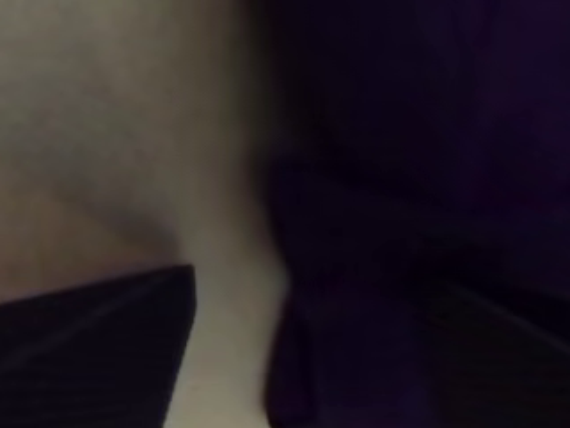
> Distance between the spot at column 95, row 20 and the spot at column 432, row 256 please
Report lengths in centimetres. A rough figure will do. Say it as you would aloud.
seven centimetres
> Check whether the distance from the camera to the spot at column 432, row 256 is below 4 centimetres. (yes/no)
no
> Distance of the spot at column 95, row 20 from the lens? Report lengths in centimetres. A rough figure will do. Say it as you would aloud.
nine centimetres
> Depth of the spot at column 215, row 318 from the viewer? Report lengths in centimetres. A rough figure will do. Say it as you would aloud.
thirteen centimetres
> What's the straight distance from the spot at column 510, row 96 over to the spot at column 215, row 318? Report lengths in centimetres. A rough figure will do. Say it as you would aloud.
eight centimetres
> What distance is there between the spot at column 63, row 75 and the spot at column 437, row 228? Report lengths in centimetres. A rough figure will do. Say it as you would aloud.
seven centimetres
